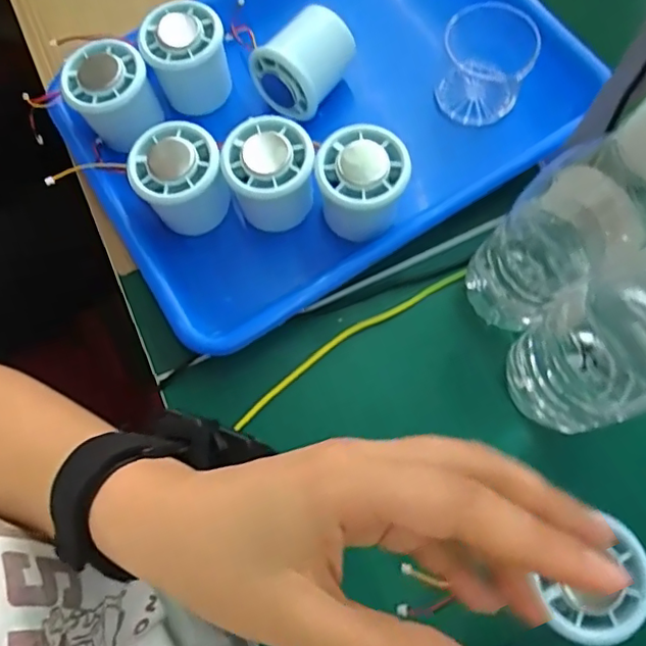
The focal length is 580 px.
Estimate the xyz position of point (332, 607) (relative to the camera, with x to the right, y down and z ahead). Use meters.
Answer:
(0.003, 0.088, 0.184)

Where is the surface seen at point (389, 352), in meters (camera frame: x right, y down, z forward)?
(0.043, 0.019, 0.385)

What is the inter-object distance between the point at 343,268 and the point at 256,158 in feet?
0.280

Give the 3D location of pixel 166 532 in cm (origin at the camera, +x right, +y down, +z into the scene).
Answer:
(-5.6, 7.4, 20.9)

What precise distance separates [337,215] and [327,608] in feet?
0.868

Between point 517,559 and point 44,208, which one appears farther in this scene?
point 44,208

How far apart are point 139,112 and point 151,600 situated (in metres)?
0.305

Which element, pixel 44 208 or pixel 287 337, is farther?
pixel 44 208

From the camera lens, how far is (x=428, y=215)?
1.201 ft

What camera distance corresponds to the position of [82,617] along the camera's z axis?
0.273m

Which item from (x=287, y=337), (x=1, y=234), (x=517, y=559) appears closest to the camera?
(x=517, y=559)

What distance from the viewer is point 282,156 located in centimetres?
34.5

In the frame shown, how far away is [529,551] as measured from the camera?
0.166 metres

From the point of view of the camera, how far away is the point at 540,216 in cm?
33.7

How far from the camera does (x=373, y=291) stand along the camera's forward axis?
38.7 centimetres

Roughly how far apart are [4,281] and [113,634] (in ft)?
1.603

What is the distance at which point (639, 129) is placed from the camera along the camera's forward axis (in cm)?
21.8

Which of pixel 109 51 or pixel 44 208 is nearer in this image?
pixel 109 51

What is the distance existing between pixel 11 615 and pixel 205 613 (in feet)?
0.298

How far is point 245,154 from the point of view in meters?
0.345

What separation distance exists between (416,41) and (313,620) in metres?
0.404

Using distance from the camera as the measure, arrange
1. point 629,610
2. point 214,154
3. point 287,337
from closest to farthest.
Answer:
point 629,610, point 214,154, point 287,337

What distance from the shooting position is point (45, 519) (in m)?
0.286
